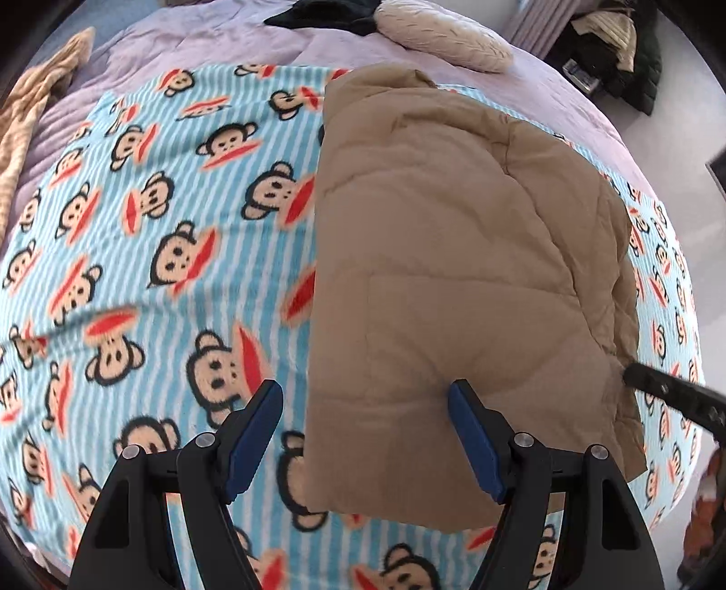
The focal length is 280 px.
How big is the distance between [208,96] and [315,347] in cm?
40.4

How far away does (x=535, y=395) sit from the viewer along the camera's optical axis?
11.2 centimetres

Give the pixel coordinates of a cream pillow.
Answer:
(445,38)

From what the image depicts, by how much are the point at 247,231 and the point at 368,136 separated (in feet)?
0.431

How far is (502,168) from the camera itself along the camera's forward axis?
0.500 feet

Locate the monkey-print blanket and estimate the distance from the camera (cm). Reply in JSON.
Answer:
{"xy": [150, 253], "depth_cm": 20.1}

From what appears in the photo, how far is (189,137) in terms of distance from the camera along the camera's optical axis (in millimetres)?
237

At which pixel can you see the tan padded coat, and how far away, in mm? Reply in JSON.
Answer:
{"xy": [453, 272], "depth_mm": 126}

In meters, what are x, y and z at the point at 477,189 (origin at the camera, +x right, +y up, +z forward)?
(0.062, 0.067, 0.137)

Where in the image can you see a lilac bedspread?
[190, 41]

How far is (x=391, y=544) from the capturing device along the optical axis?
0.159 meters

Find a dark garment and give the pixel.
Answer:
(327, 16)

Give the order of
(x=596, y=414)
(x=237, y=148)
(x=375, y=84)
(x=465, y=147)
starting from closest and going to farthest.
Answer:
(x=596, y=414) → (x=465, y=147) → (x=375, y=84) → (x=237, y=148)

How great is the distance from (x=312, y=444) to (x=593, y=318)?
6.91 inches

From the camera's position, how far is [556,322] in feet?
0.405

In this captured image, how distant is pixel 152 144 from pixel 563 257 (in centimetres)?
42.6

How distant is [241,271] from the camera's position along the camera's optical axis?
21.0 centimetres

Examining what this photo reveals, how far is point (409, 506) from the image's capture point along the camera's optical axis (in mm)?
105

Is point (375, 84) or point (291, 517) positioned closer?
point (291, 517)

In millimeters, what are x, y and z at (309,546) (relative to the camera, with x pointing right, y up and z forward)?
(-42, -176, 150)

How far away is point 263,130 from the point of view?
0.874 feet

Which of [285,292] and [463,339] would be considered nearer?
[463,339]
